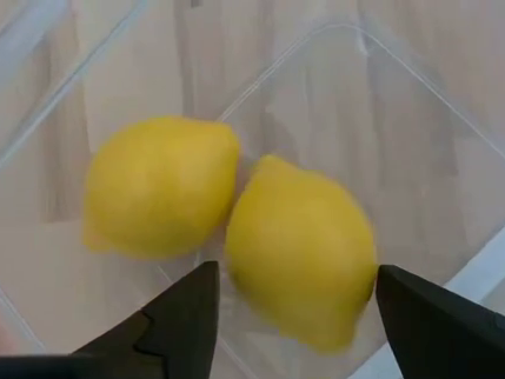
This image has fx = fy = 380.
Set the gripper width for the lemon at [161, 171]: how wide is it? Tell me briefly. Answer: Roughly 4.5cm.
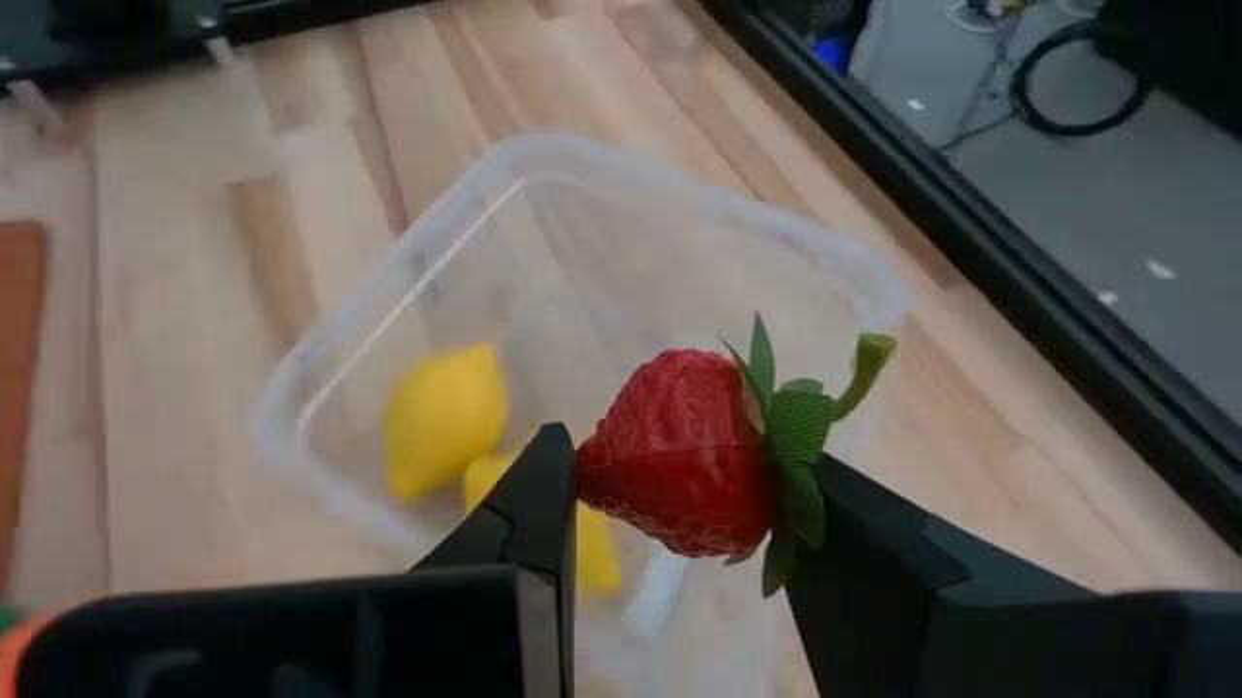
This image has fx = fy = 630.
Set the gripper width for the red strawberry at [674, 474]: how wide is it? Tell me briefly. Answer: Roughly 2.9cm.
